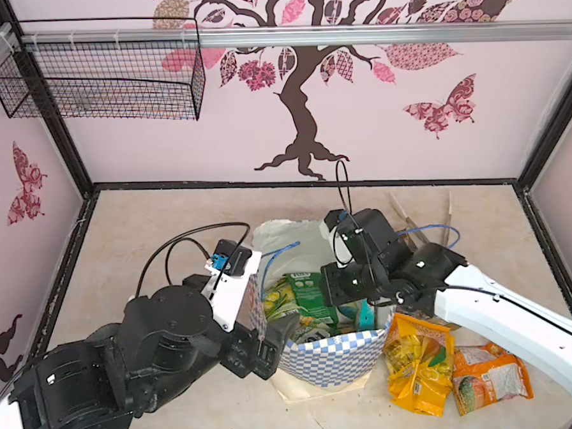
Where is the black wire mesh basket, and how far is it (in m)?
(112, 64), 0.957 m
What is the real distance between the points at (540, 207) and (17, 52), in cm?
128.2
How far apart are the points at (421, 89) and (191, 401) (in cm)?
84.1
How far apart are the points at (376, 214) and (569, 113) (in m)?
0.74
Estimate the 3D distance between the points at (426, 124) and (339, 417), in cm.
72.6
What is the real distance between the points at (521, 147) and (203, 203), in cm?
85.4
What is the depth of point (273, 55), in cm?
100.1
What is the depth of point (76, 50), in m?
0.94
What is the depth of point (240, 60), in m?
1.01
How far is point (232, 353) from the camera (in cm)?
51.2
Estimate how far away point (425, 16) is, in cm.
93.9
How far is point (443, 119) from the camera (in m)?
1.15
